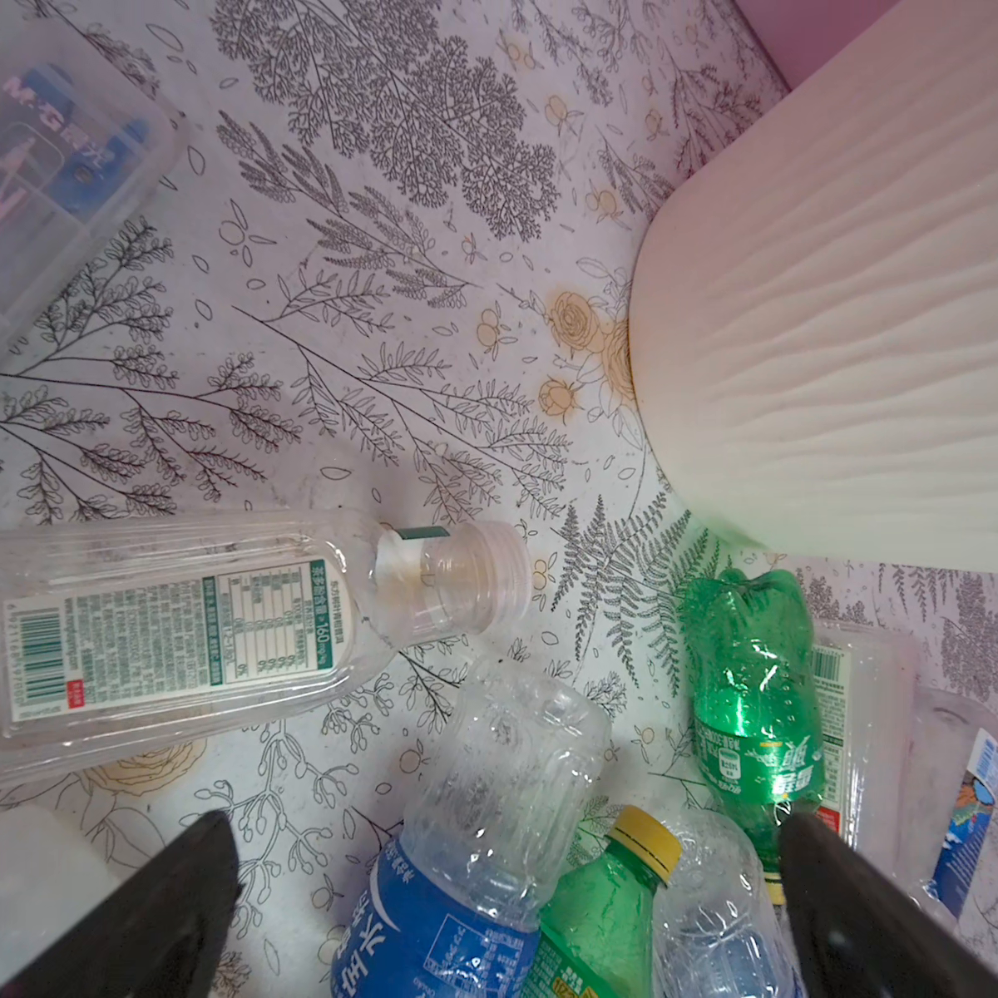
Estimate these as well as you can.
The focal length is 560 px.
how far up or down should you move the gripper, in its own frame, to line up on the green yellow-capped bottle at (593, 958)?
15.3 centimetres down
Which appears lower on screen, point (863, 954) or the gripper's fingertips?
point (863, 954)
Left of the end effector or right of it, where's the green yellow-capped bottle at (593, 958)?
right
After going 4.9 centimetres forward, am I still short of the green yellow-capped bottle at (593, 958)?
yes
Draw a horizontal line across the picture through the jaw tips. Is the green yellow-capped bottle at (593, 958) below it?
yes
